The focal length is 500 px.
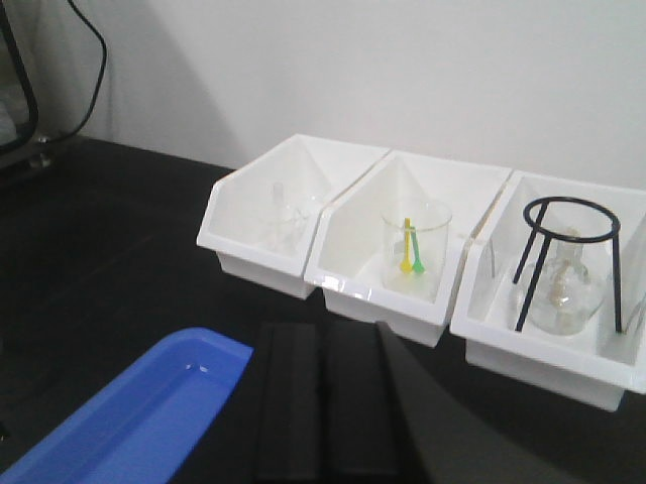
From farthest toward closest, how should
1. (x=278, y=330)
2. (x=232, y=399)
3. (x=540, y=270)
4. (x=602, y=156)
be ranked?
1. (x=602, y=156)
2. (x=540, y=270)
3. (x=278, y=330)
4. (x=232, y=399)

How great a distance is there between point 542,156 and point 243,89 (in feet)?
1.600

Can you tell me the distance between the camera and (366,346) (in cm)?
10.6

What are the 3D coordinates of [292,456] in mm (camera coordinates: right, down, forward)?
(-5, 33, 73)

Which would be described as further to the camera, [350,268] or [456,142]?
[456,142]

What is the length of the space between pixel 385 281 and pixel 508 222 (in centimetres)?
15.6

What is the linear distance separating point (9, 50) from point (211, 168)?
0.411 metres

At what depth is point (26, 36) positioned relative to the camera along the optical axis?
1002mm

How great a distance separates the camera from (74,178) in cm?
93.1

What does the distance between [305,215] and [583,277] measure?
0.373 m

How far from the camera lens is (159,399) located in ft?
1.559

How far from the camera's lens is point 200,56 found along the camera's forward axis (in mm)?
869

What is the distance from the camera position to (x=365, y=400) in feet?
0.294

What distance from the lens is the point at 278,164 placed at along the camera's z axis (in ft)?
2.297

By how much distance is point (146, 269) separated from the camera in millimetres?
666

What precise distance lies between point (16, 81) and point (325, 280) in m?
0.772

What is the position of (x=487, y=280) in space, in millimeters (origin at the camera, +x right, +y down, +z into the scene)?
(161, 53, 498)

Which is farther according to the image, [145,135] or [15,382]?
[145,135]

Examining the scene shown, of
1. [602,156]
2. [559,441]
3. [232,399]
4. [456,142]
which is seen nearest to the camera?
[232,399]

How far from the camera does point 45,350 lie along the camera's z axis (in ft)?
1.788

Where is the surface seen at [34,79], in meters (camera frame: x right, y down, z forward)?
(-0.570, -0.292, 0.982)

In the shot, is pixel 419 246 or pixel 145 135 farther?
pixel 145 135

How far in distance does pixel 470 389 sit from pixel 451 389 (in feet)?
0.057
